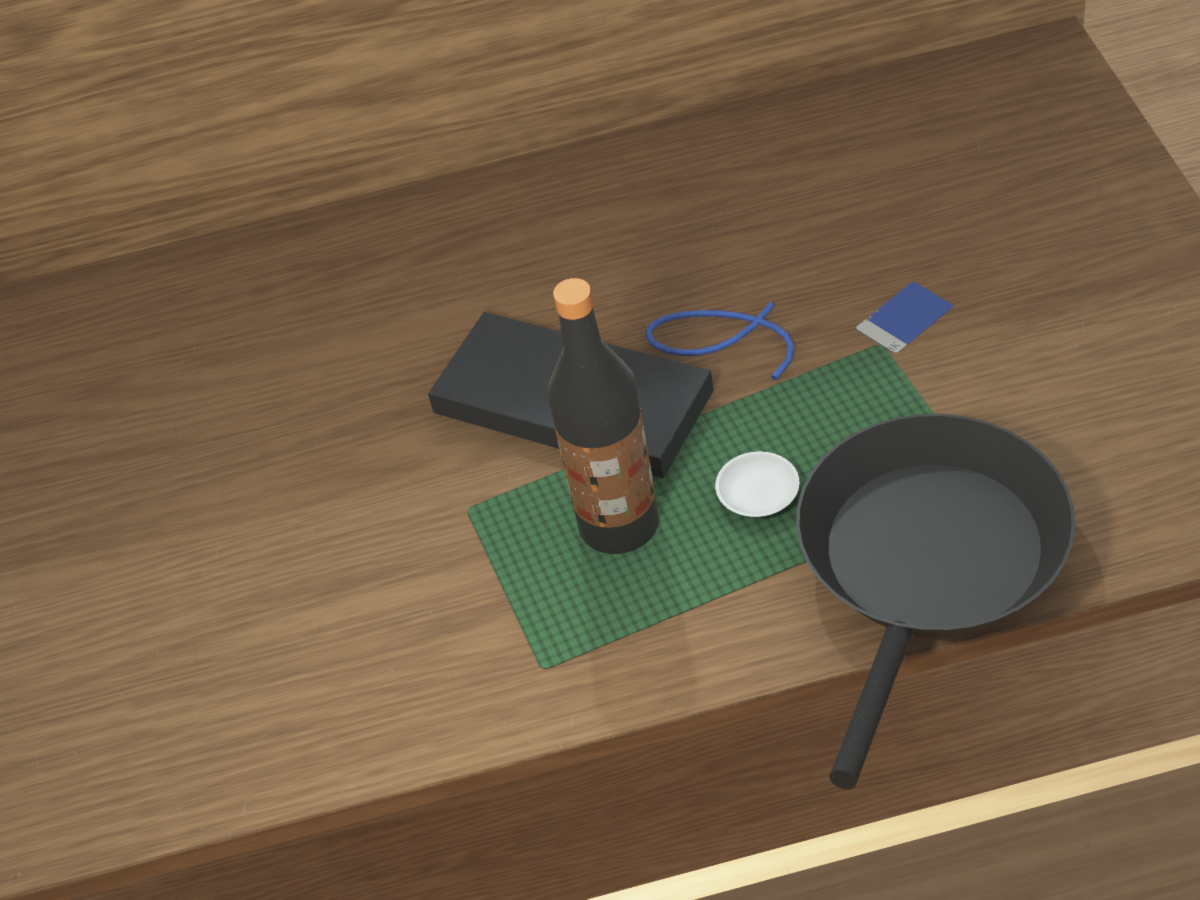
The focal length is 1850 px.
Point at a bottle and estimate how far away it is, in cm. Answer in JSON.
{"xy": [600, 431], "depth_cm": 156.1}
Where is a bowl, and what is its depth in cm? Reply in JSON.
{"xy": [757, 484], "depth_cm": 171.6}
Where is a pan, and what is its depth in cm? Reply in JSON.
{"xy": [929, 539], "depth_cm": 164.9}
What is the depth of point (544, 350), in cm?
182.8
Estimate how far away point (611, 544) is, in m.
1.679
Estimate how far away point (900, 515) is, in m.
1.670
